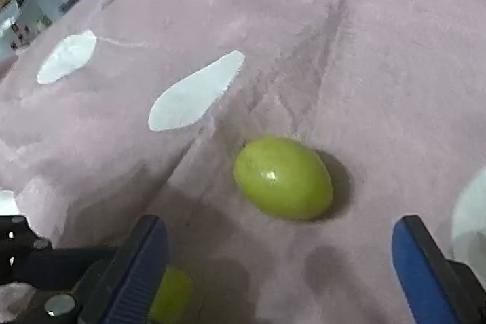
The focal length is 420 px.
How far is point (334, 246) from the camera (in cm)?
17.6
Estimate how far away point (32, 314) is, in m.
0.068
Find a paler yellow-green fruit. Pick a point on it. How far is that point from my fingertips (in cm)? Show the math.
Where the fingertips would meet: at (288, 231), depth ≈ 12.9 cm
Paler yellow-green fruit: at (283, 176), depth ≈ 17.5 cm
Forward = object depth - fingertip depth = 17.5 - 12.9 = 4.6 cm
Right of the fingertips ≈ -0.2 cm
Down from the fingertips ≈ -1.1 cm
Straight-line distance = √(forward² + right² + down²) = √(4.6² + (-0.2)² + (-1.1)²) = 4.7 cm
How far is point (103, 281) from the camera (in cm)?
8.3
